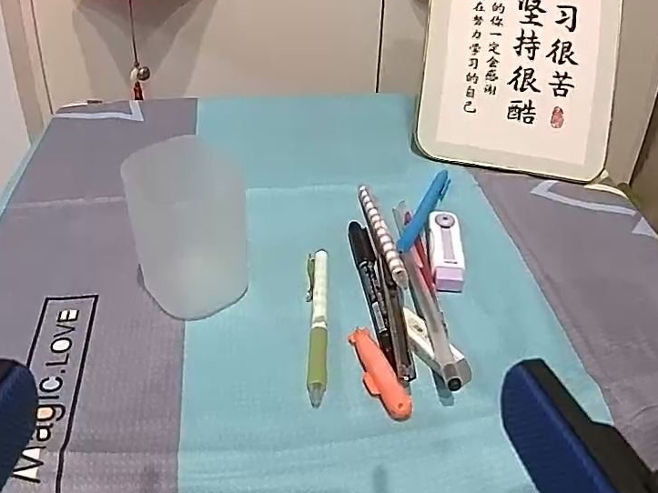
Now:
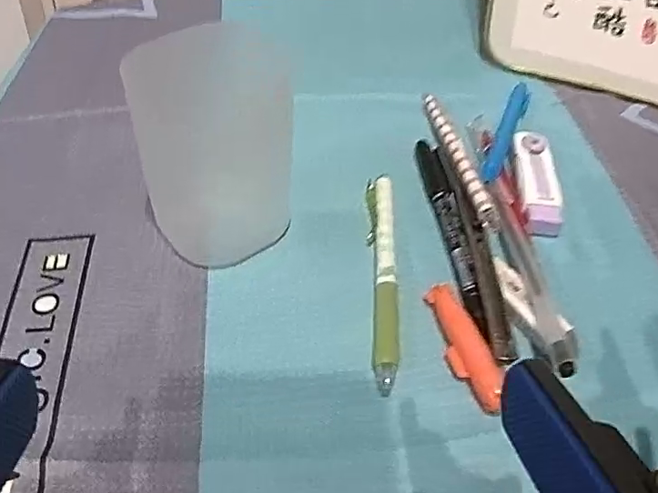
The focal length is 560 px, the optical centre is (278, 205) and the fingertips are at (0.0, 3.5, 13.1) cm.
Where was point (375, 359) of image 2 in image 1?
[308, 381]
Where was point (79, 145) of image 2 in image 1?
[82, 227]
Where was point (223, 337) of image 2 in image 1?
[196, 370]
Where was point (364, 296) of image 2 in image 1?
[302, 337]
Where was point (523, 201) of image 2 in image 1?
[432, 265]
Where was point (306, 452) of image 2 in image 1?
[259, 448]
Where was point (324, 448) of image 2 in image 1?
[272, 445]
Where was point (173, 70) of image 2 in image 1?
[159, 169]
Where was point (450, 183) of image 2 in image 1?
[373, 253]
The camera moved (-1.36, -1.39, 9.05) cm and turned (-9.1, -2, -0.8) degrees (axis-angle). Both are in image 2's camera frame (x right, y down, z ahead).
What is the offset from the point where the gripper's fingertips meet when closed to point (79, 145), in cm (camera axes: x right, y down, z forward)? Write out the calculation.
Match in image 1: (82, 227)
Lens distortion: small
Without the rotation = (82, 227) rotated by (9.1, 2, 0.8) degrees = (103, 135)
Parallax in x = 103 - 79 = 24 px
Pixels from centre = 103 - 278 = -175 px
Depth = (focal length * move right - pixels from centre * move ahead) / parallax = (560 * (-1.36) - (-175) * 9.05) / 24 = (-761.6 - (-1583.75)) / 24 = 822.15 / 24 = 34.3 cm
Right of the camera ≈ -12.8 cm
Down from the camera ≈ -3.9 cm
Offset = (right, down, depth) - fingertips = (-12.8, -3.9, 34.3) - (0.0, 3.5, 13.1) = (-12.8, -7.4, 21.2) cm
Between the fingers? no
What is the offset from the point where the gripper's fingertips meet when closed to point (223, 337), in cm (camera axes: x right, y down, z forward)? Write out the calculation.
Match in image 1: (196, 370)
Lens distortion: too large to triangulate
Depth by eye ≈ 24.2 cm
Right of the camera ≈ -2.4 cm
Down from the camera ≈ 5.9 cm
Offset = (right, down, depth) - fingertips = (-2.4, 5.9, 24.2) - (0.0, 3.5, 13.1) = (-2.4, 2.4, 11.1) cm
Between the fingers? no
